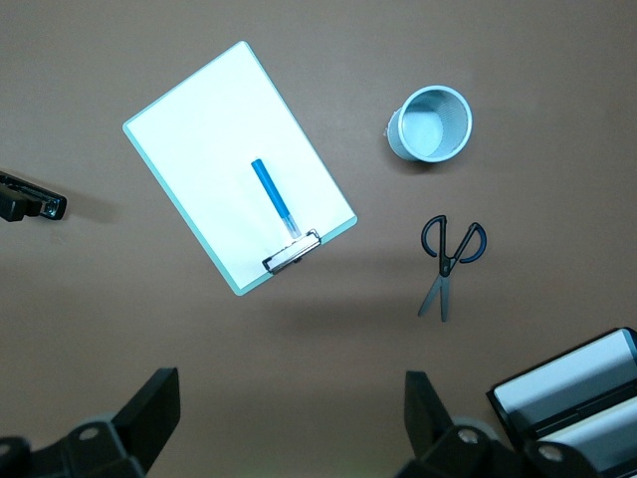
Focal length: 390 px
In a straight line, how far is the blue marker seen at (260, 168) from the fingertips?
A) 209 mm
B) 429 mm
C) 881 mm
B) 429 mm
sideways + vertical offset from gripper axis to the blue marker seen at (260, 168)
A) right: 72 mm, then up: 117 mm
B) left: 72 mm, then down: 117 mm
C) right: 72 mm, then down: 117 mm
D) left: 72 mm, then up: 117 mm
D) left: 72 mm, then up: 117 mm
